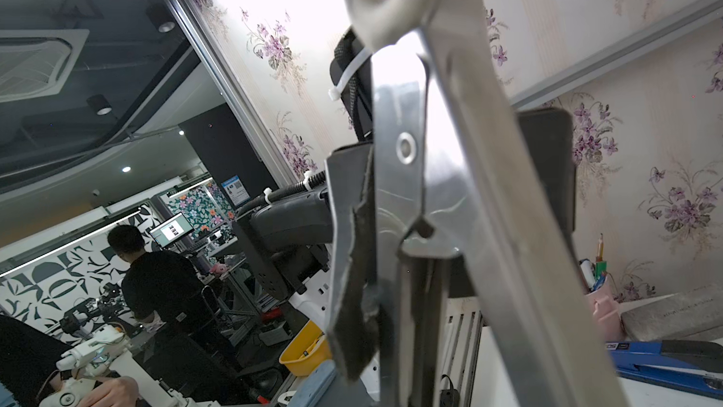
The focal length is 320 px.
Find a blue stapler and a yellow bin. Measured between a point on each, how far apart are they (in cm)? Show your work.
Blue stapler: pixel (682, 365), depth ≈ 41.9 cm
Yellow bin: pixel (301, 365), depth ≈ 86.7 cm
Gap across the image ≈ 64.0 cm
Depth gap = 86.7 - 41.9 = 44.8 cm
Distance = √(gap across the image² + depth gap²) = √(64.0² + 44.8²) = 78.1 cm
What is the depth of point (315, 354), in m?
0.861
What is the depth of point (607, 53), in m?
0.465
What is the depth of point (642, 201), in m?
0.557
